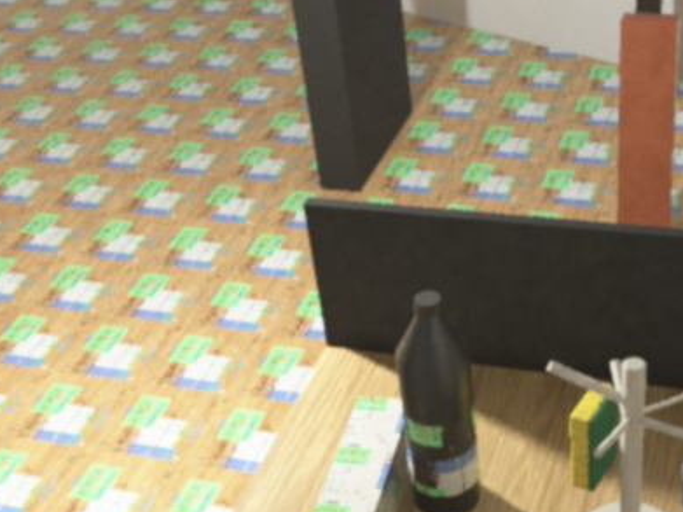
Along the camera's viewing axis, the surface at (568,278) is 164 centimetres out.
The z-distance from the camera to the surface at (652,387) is 166 centimetres.
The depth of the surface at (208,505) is 291 centimetres.
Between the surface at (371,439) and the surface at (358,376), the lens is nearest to the surface at (371,439).
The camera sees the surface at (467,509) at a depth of 150 centimetres.
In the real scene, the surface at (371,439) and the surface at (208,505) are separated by 147 centimetres, point to point.
